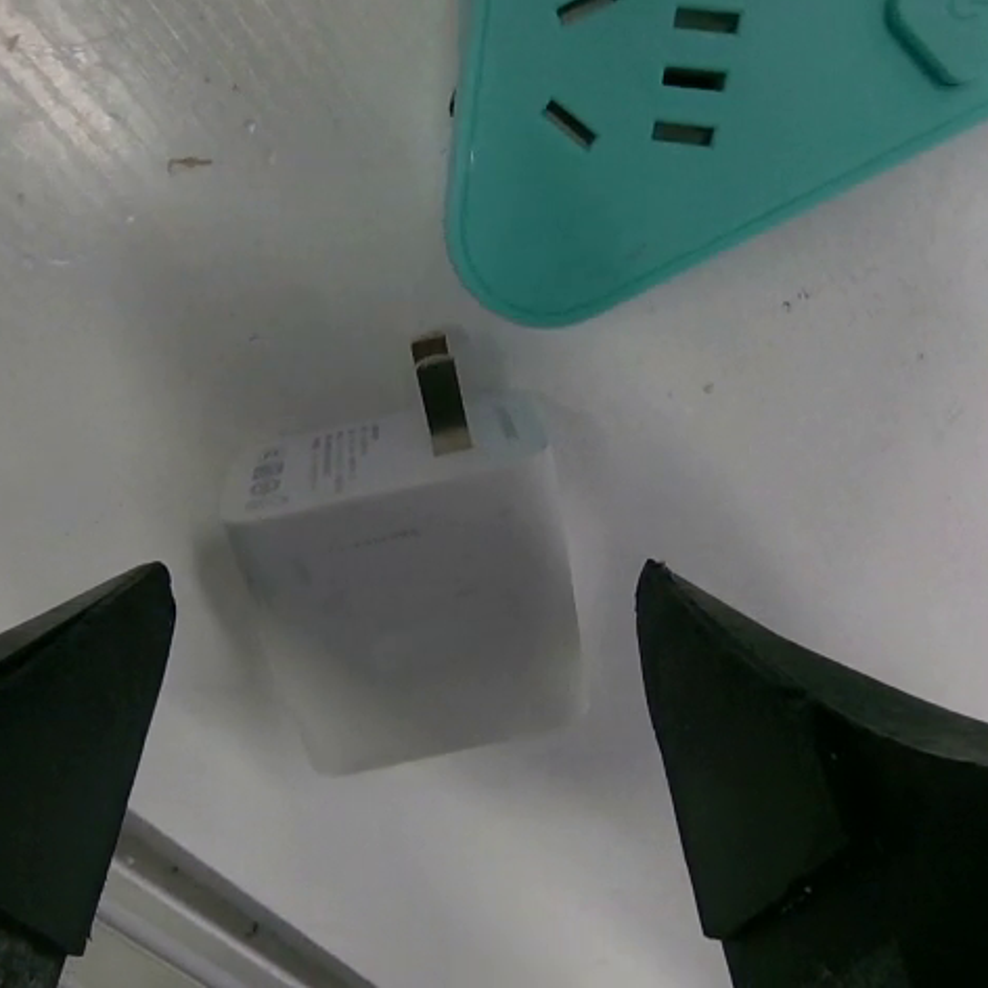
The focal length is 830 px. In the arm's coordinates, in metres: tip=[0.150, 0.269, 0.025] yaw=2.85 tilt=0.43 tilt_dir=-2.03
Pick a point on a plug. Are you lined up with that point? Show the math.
Plug: pixel (402, 601)
Spot straight below the gripper: (399, 583)
Offset right in the image: about 0.000 m
Offset up in the image: about 0.005 m (as if seen from straight overhead; perspective puts the point's pixel below the landing spot)
Image right, in the arm's axes = (cos(yaw), sin(yaw)) = (cos(2.85), sin(2.85)) = (-0.958, 0.287)
Image up, in the arm's axes = (-sin(yaw), cos(yaw)) = (-0.287, -0.958)
Move = offset right * image right + offset up * image up = 0.000 * (-0.958, 0.287) + 0.005 * (-0.287, -0.958) = (-0.001, -0.005) m
Goal = tip + move = (0.150, 0.269) + (-0.001, -0.005) = (0.149, 0.264) m
Length of the move = sqrt((-0.001)^2 + (-0.005)^2) = 0.005 m
Lined up (within 0.02 m)? 0.005 < 0.02, so yes
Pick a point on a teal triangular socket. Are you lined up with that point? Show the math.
Teal triangular socket: pixel (727, 130)
Spot straight below the gripper: (399, 583)
Offset right in the image: about 0.042 m
Offset up in the image: about 0.076 m
Image right, in the arm's axes = (cos(yaw), sin(yaw)) = (cos(2.85), sin(2.85)) = (-0.958, 0.287)
Image up, in the arm's axes = (-sin(yaw), cos(yaw)) = (-0.287, -0.958)
Move = offset right * image right + offset up * image up = 0.042 * (-0.958, 0.287) + 0.076 * (-0.287, -0.958) = (-0.062, -0.061) m
Goal = tip + move = (0.150, 0.269) + (-0.062, -0.061) = (0.088, 0.208) m
Length of the move = sqrt((-0.062)^2 + (-0.061)^2) = 0.087 m
Lined up (within 0.02 m)? 0.087 >= 0.02, so no
